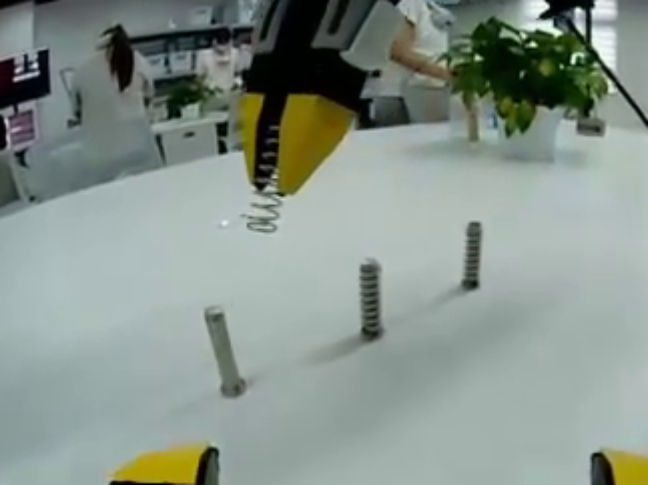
Which one is more in the foreground, point [133, 171] or point [380, 235]?
1. point [133, 171]
2. point [380, 235]
2. point [380, 235]
Find the distance between point [638, 257] and the camera.
1. 23.6 centimeters
2. 15.1 centimeters
3. 36.8 centimeters
4. 9.6 centimeters
3. 36.8 centimeters
How far is point [614, 245] from me, looking through this camera?
1. 40.2 centimeters
2. 86.1 centimeters
1. 40.2 centimeters
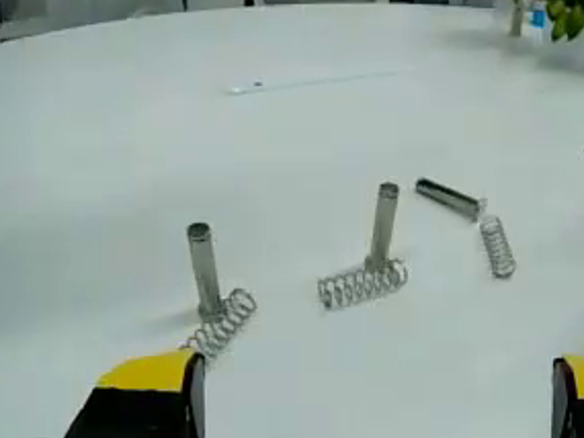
Which one is more in the foreground, point [337, 412] or point [279, 99]?
1. point [337, 412]
2. point [279, 99]
1. point [337, 412]
Find the distance between point [97, 41] and the camera.
1. 74.7 centimeters
2. 37.0 centimeters
3. 18.3 centimeters
1. 74.7 centimeters
How far is point [236, 426] from me, looking through this camera?
1. 27.7 centimeters
2. 18.3 centimeters
2. 18.3 centimeters
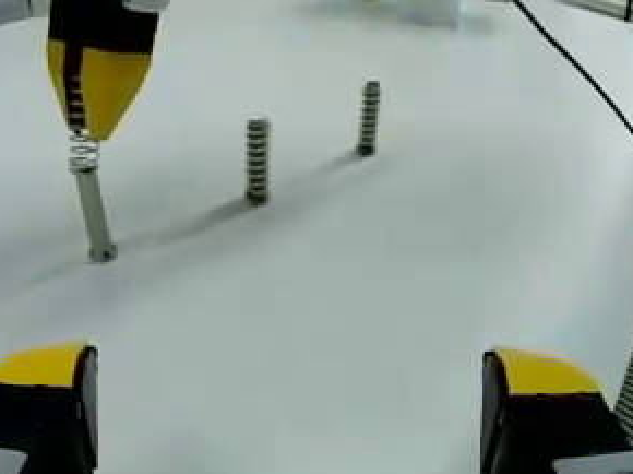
Which one is more in the foreground, point [136, 396] or point [317, 232]?
1. point [317, 232]
2. point [136, 396]
2. point [136, 396]
Find the distance between point [123, 53] and the camera.
1. 10.1 centimeters
2. 3.5 centimeters
3. 17.3 centimeters
4. 5.9 centimeters
3. 17.3 centimeters
How far is point [295, 90] from me, looking through this camera?
1. 12.1 centimeters
2. 47.6 centimeters
3. 24.0 centimeters
2. 47.6 centimeters
